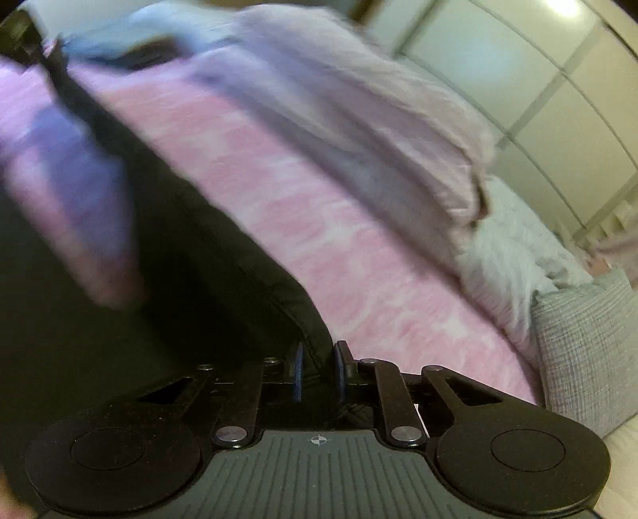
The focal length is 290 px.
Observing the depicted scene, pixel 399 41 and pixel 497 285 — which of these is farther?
pixel 399 41

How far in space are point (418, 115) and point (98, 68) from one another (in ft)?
2.547

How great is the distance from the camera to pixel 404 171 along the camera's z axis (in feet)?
1.616

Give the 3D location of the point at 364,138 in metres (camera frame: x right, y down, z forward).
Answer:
(0.099, -0.241, 0.513)

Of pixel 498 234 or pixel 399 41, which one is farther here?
pixel 399 41

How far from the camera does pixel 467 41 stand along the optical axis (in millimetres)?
1246

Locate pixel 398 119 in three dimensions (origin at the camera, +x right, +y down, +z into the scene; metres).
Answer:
(0.155, -0.263, 0.466)

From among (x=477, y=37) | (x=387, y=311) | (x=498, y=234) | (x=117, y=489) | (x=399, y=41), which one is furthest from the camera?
(x=399, y=41)

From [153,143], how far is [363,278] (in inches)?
16.45

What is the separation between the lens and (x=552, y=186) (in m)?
1.348

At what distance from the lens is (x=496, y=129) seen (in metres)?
1.436

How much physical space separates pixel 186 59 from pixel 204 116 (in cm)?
38.5

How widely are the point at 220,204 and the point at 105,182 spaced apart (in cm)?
17.8

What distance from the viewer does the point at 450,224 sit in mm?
495

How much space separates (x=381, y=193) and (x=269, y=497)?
0.540 metres

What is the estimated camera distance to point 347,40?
0.501 metres

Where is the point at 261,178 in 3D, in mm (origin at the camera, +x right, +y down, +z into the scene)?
(-83, -157, 496)

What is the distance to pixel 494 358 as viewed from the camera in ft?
1.601

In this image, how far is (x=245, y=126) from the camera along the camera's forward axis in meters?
0.572

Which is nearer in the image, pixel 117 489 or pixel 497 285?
pixel 117 489

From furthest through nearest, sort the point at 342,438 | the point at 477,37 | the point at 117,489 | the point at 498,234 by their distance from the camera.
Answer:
the point at 477,37
the point at 498,234
the point at 342,438
the point at 117,489

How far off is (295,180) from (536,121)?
168.9 cm

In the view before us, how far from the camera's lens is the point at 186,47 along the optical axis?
0.660 meters
